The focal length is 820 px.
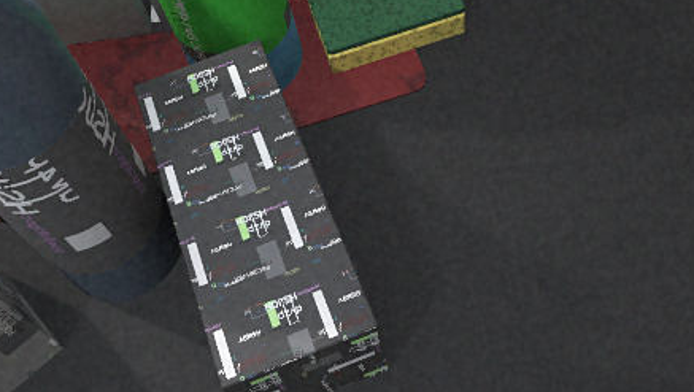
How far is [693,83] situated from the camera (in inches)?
20.15

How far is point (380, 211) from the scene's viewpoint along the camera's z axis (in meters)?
0.50

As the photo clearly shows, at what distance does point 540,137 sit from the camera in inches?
19.98

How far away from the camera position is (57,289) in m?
0.50

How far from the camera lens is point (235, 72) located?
18.84 inches

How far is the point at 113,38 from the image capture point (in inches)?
23.47

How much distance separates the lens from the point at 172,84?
0.48m

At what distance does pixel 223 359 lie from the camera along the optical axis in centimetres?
39.2
